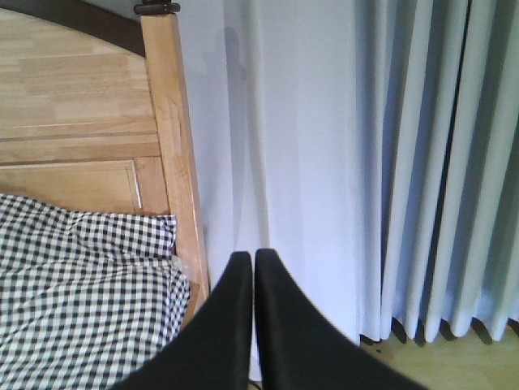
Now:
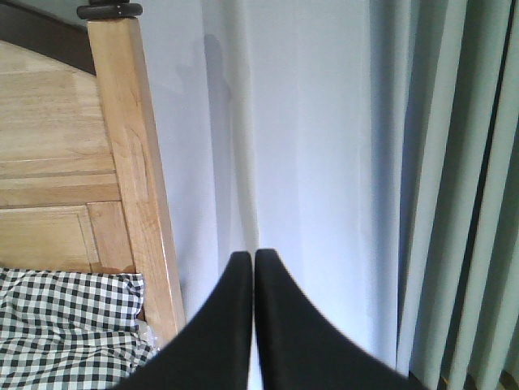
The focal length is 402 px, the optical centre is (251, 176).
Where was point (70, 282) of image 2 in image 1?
[120, 220]
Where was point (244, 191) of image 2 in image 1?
[255, 152]
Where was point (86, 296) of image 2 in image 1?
[132, 231]
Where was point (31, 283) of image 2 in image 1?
[89, 220]
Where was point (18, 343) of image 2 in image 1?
[84, 260]
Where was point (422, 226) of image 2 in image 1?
[400, 186]
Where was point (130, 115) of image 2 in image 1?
[170, 88]
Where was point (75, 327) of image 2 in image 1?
[124, 253]
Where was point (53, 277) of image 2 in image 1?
[106, 216]
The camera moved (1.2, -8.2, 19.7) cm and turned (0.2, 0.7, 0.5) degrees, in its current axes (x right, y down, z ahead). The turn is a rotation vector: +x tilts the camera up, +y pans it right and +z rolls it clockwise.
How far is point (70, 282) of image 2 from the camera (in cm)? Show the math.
Match in image 1: (120, 220)
Lens distortion: small
Without the rotation = (120, 220) rotated by (-0.2, -0.7, -0.5) degrees = (115, 223)
Parallax in y = 223 − 282 = -59 px
Pixels from centre = 223 − 176 = 47 px
Depth = (focal length × move down − pixels from centre × move ahead) / parallax = (402 × (-8.2) − 47 × 19.7) / (-59) = (-3296.4 − 925.9) / (-59) = -4222.3 / (-59) = 71.6 cm
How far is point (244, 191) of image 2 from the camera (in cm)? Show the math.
Match in image 1: (255, 152)
Lens distortion: small
Without the rotation = (255, 152) rotated by (-0.2, -0.7, -0.5) degrees = (250, 153)
Parallax in y = 153 − 191 = -38 px
Pixels from centre = 153 − 176 = -23 px
Depth = (focal length × move down − pixels from centre × move ahead) / parallax = (402 × (-8.2) − (-23) × 19.7) / (-38) = (-3296.4 − (-453.1)) / (-38) = -2843.3 / (-38) = 74.8 cm
